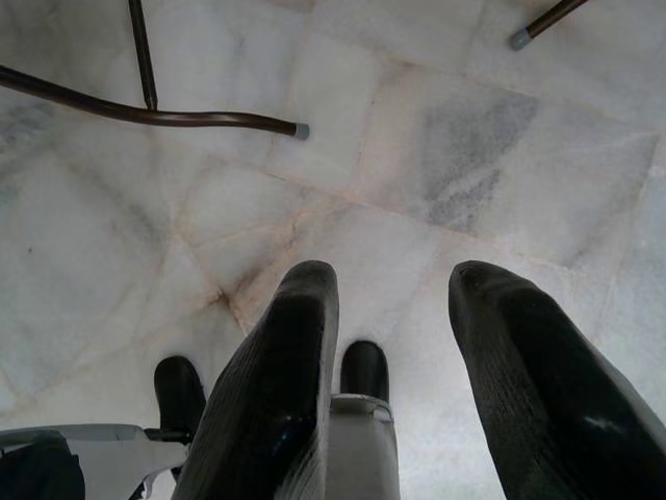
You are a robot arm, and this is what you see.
Tell me which of point [505, 341] and point [174, 157] sits nearer to the lens.
point [505, 341]
Point [370, 247] is how far from the camera (mm)? A rough figure will do.
666 millimetres
What is the distance between the camera and the tiled floor at [468, 134] (mm)? A rough figure will do.
676 millimetres
Estimate the camera's range to point [547, 77]. [mm] A rough figure will do.
676 millimetres
Point [547, 77] to the tiled floor at [468, 134], how far (mm)? A rough figure will do.
158 millimetres
